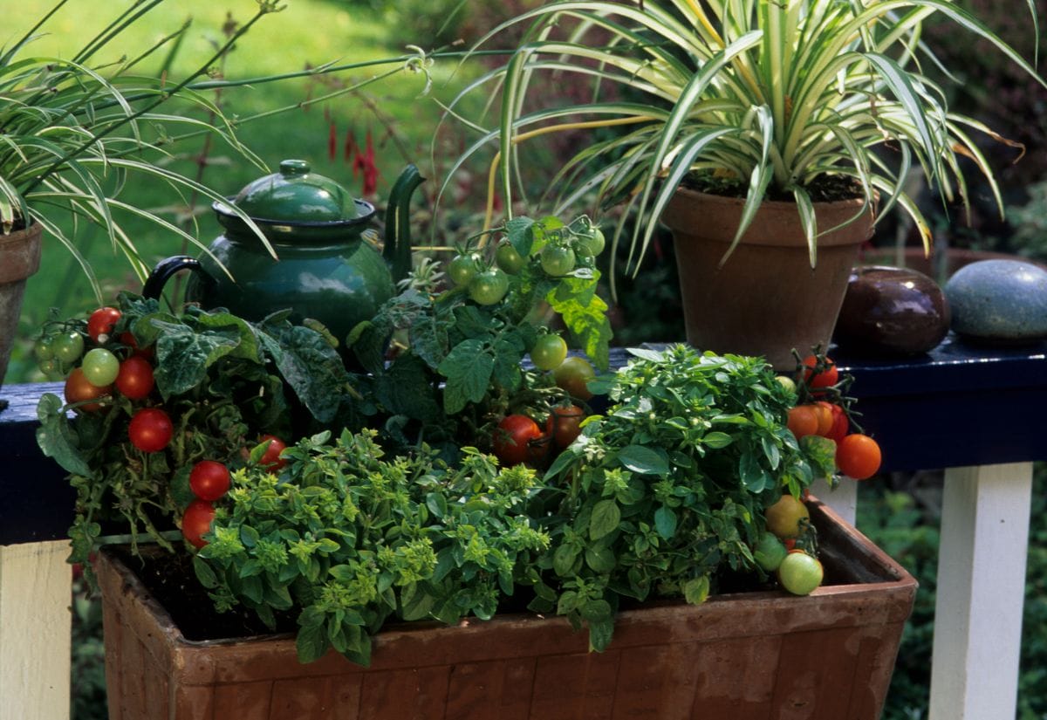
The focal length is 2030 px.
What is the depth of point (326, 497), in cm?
141.2
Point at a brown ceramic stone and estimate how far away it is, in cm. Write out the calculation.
Position in the image: (891, 312)
Endpoints: (839, 314), (947, 311)
Size in the image = √((947 - 839)² + (314 - 311)²) = 108 px
True size ≈ 9.8 cm
Depth = focal length × true size / size in the image = 2030 × 9.8 / 108 = 184.2 cm
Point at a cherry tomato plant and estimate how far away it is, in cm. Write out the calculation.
Position in the image: (174, 408)
Endpoints: (57, 461), (326, 341)
Size in the image = √((326 - 57)² + (461 - 341)²) = 295 px
True size ≈ 21.9 cm
Depth = focal length × true size / size in the image = 2030 × 21.9 / 295 = 150.7 cm
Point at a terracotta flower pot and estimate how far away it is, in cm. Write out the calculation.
Position in the image: (763, 274)
Endpoints: (679, 268), (846, 278)
Size in the image = √((846 - 679)² + (278 - 268)²) = 167 px
True size ≈ 14.7 cm
Depth = focal length × true size / size in the image = 2030 × 14.7 / 167 = 178.7 cm
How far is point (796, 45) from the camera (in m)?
1.74
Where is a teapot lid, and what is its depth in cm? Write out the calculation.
Position in the image: (297, 198)
Endpoints: (215, 202), (366, 204)
Size in the image = √((366 - 215)² + (204 - 202)²) = 151 px
True size ≈ 12.2 cm
Depth = focal length × true size / size in the image = 2030 × 12.2 / 151 = 164.0 cm
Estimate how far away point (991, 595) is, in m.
1.90
